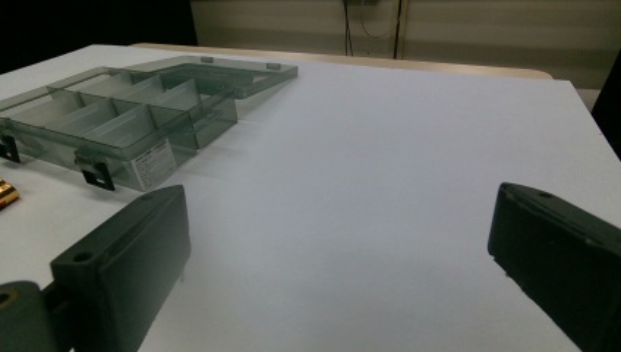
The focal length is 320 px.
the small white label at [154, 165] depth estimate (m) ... 0.238
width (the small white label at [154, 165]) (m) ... 0.033
